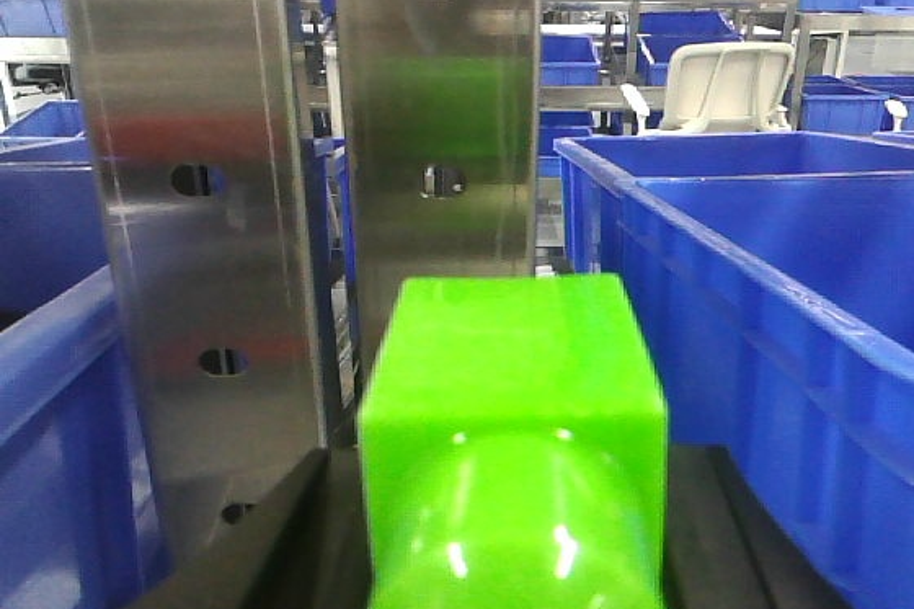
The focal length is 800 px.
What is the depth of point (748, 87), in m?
2.303
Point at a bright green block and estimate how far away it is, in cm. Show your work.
Position in the image: (514, 407)
Endpoints: (363, 489), (665, 485)
Span in the image = sqrt((665 - 363)^2 + (489 - 485)^2) = 302 px
Actual span: about 3.3 cm
Distance = focal length * actual span / span in the image = 800 * 3.3 / 302 = 8.7 cm
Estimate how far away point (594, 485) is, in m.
0.082
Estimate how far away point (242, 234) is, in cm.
18.9
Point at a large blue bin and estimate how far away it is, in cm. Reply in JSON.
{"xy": [849, 407], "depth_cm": 24.0}
